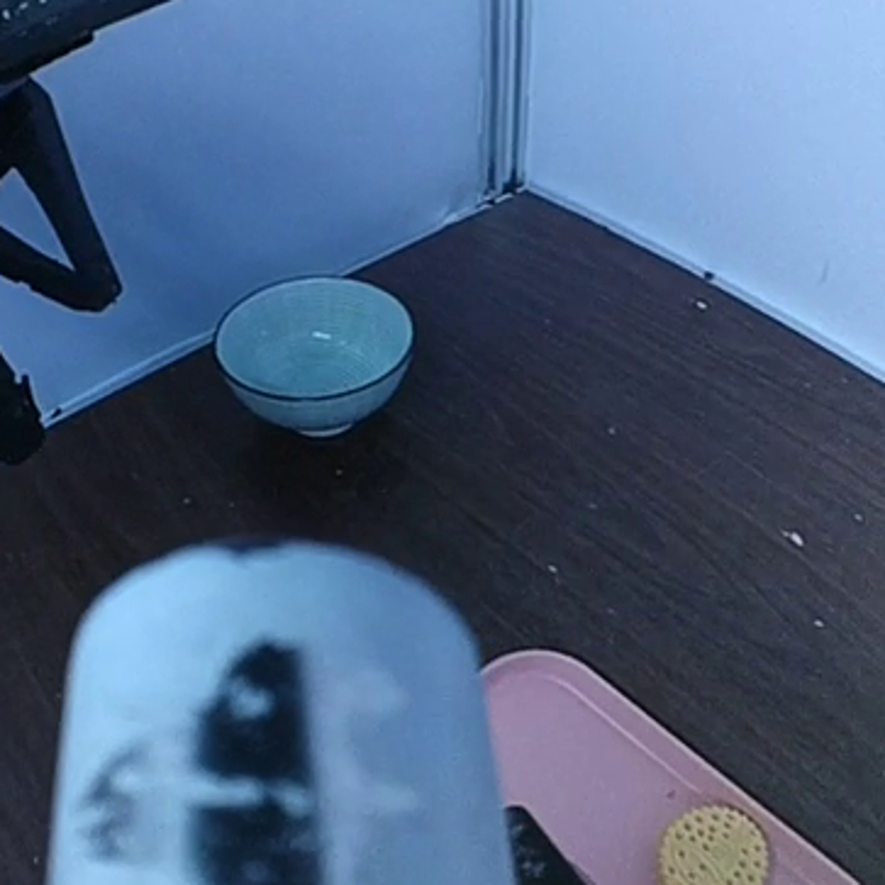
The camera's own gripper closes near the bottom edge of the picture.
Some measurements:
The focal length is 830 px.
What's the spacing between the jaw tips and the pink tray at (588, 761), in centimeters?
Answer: 27.1 cm
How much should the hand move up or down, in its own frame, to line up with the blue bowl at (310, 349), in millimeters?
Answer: down by 82 mm
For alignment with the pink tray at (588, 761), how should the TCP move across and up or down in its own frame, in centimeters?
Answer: right by 11.0 cm and down by 18.1 cm
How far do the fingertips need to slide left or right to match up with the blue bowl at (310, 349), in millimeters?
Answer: left by 13 mm
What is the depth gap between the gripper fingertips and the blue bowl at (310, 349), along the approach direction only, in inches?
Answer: 15.9 in
